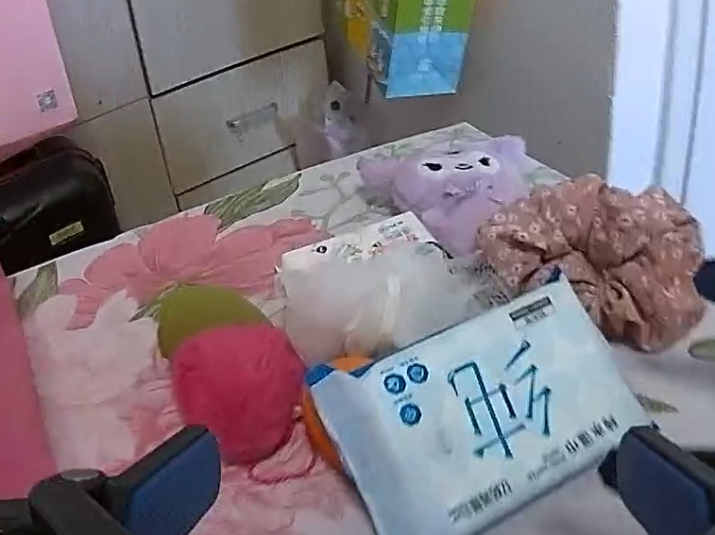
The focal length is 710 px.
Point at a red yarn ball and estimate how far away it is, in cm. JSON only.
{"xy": [239, 392], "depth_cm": 27.4}
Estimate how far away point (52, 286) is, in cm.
39.5
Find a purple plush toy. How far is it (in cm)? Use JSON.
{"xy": [451, 179], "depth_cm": 40.0}
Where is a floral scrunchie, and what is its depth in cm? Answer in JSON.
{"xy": [593, 256], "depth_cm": 33.6}
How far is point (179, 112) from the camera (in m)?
1.112
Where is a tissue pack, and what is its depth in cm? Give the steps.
Pixel: (478, 433)
Opposite edges: (442, 330), (527, 505)
Span in pixels = sqrt((527 - 442)^2 + (505 - 330)^2) = 195 px
Actual span ≈ 7.3 cm
Distance = focal length * actual span / span in pixels = 710 * 7.3 / 195 = 26.6 cm
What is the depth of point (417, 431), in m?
0.244
